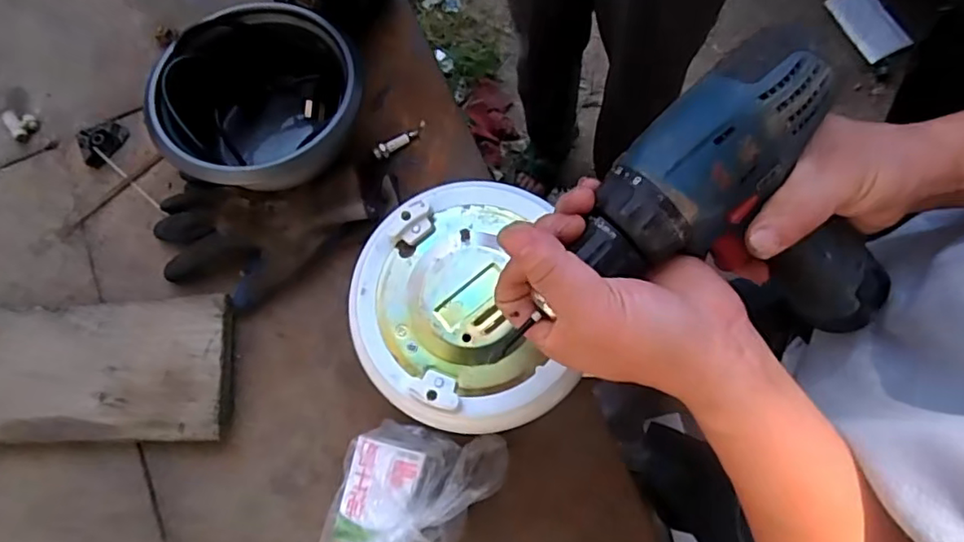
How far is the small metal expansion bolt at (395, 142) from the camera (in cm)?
62.0
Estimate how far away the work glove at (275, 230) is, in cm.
58.6
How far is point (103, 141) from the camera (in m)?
0.624
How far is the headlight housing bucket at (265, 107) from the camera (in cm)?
59.5
